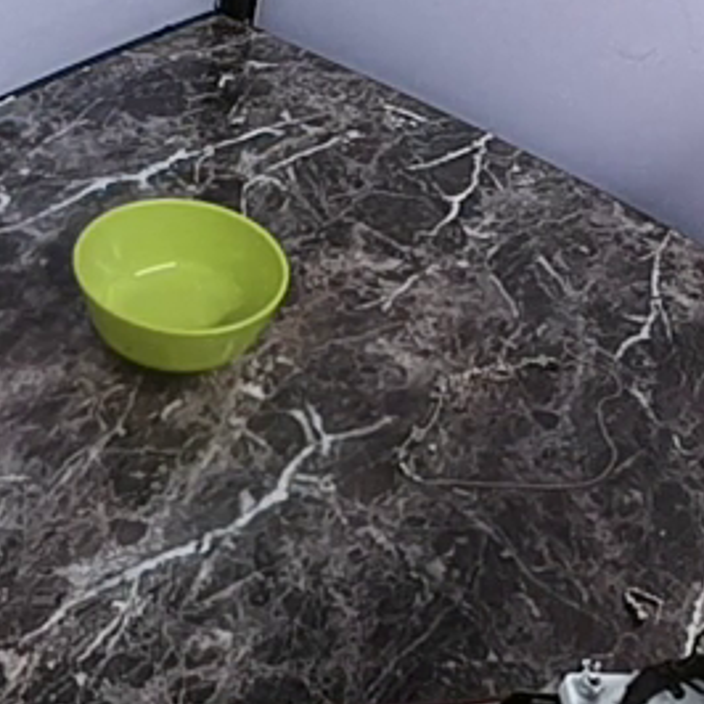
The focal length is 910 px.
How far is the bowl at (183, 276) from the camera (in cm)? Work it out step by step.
True span ~ 10.9 cm
Edge pixels: (80, 285), (287, 285)
Span in pixels = 287 - 80 = 207 px
Distance from the camera = focal length * true span / span in pixels = 910 * 10.9 / 207 = 47.9 cm
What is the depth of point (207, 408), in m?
0.474
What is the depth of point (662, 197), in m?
0.759
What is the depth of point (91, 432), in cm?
44.9
